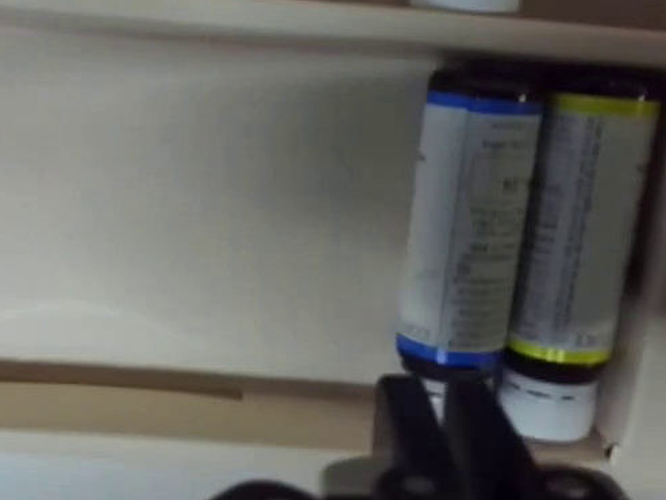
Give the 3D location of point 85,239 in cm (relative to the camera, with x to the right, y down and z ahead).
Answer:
(-5.5, -0.2, 21.6)

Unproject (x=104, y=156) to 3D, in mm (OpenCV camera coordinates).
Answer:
(-49, -20, 212)

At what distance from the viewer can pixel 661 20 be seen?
0.216 metres

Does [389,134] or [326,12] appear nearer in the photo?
[326,12]

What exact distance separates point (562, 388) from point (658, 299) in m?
0.027

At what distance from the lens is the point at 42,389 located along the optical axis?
220mm

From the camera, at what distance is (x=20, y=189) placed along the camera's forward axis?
21.1cm

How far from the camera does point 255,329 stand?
224mm

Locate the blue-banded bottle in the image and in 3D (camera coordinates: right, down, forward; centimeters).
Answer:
(470, 222), at (2.7, -0.5, 20.1)

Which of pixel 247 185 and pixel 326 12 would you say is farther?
pixel 247 185

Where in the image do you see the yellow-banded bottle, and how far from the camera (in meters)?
(582, 229), 0.206 meters

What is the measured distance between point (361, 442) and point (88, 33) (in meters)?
0.105

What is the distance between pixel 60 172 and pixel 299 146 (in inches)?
2.04

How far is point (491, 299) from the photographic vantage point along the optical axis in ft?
0.676

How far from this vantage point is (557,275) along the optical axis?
20.9cm

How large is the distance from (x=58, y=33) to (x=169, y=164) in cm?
3.5

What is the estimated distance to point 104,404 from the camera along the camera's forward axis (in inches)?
8.62

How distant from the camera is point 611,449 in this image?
0.222 metres
